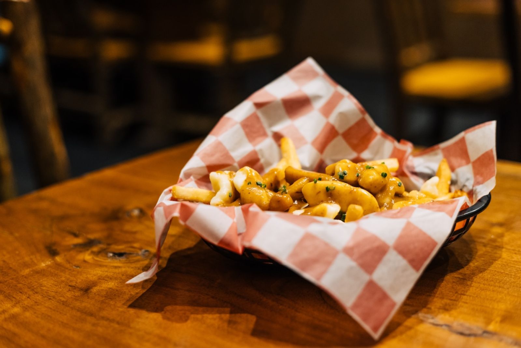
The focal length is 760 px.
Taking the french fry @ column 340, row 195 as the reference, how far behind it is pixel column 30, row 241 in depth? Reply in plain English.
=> Roughly 0.110 m farther from the camera.
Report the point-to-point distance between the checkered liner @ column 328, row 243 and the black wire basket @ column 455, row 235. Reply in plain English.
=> Estimated: 0.126 m.
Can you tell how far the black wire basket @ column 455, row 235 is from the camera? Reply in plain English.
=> It's 0.629 m away.
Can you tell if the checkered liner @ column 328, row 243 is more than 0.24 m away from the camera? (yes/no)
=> Yes.
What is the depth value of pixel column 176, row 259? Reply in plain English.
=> Somewhere near 0.692 m.
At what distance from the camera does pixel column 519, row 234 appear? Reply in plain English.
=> It's about 0.729 m away.
